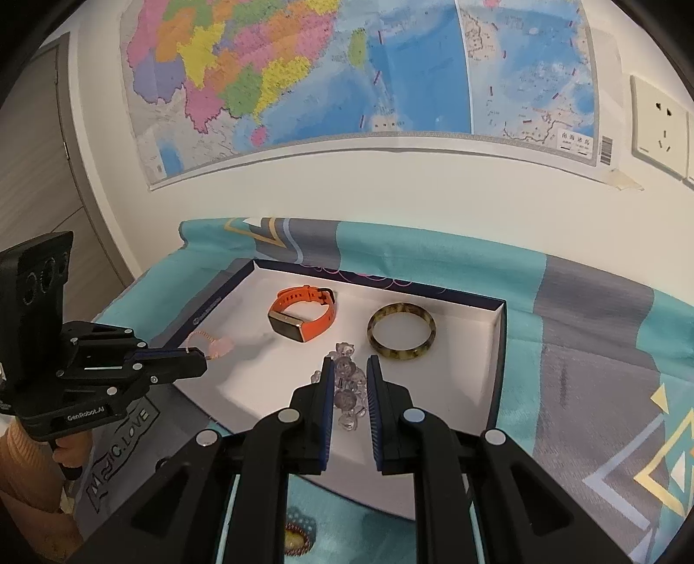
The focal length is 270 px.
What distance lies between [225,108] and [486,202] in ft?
1.267

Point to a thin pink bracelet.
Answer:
[213,344]

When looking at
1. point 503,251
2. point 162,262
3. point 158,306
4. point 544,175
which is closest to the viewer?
point 544,175

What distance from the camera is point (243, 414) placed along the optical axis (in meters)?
0.196

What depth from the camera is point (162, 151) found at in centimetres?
42.4

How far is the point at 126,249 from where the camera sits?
1014 millimetres

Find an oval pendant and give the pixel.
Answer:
(297,536)

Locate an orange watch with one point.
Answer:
[303,314]

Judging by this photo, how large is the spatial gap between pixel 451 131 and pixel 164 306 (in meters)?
0.440

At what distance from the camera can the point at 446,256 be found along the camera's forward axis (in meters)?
0.276

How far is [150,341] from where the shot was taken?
281 mm

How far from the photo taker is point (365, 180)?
29.0 centimetres

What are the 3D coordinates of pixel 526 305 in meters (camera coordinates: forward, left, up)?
(0.249, -0.199, -0.006)

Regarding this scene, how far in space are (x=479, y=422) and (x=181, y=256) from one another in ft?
1.861

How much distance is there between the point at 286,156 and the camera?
0.317m

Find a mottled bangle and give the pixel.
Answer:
[401, 332]

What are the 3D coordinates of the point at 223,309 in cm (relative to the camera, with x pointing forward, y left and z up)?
(28.8, 14.7, -1.1)

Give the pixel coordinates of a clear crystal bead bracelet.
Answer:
[347,390]

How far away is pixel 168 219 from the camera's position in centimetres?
59.1

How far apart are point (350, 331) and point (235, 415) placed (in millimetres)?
131

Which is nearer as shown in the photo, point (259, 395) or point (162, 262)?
point (259, 395)

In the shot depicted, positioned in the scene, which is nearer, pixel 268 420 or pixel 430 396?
pixel 268 420
